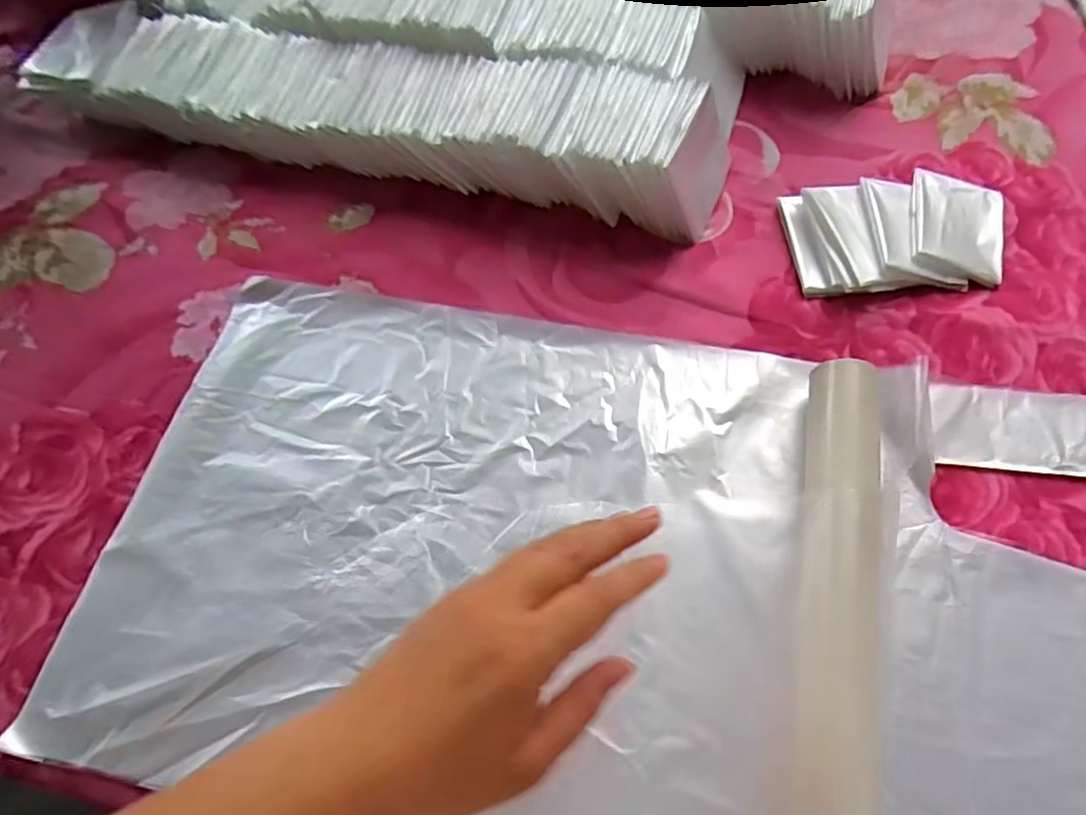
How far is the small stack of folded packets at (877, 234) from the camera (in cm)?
42.0
